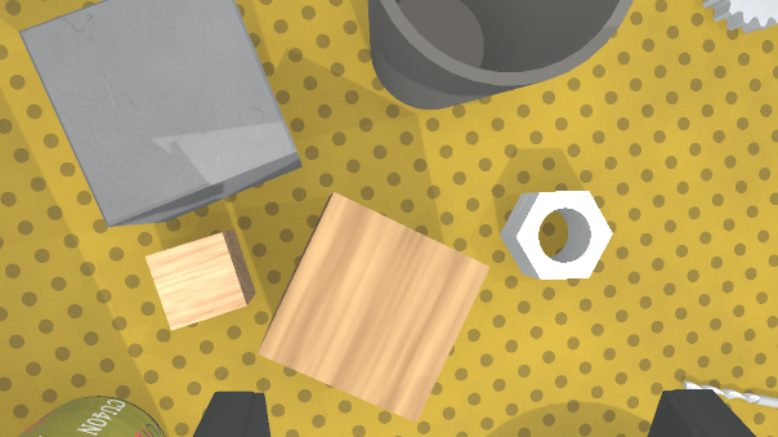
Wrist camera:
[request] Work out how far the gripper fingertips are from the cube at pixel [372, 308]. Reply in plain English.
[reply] About 4.5 cm from the cube at pixel [372, 308].
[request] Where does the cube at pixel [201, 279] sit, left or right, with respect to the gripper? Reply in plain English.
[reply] Left, I think.
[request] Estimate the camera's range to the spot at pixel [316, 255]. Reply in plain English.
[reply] Close to 14.4 cm.
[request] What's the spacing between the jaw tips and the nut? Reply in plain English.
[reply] Approximately 11.2 cm.
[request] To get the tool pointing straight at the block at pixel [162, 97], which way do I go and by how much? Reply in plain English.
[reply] Needs 7.4 cm to the left and 5.8 cm up to point at the block at pixel [162, 97].
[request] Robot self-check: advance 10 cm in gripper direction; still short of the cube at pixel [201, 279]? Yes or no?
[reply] no
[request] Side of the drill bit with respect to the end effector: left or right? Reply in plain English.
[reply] Easy: right.
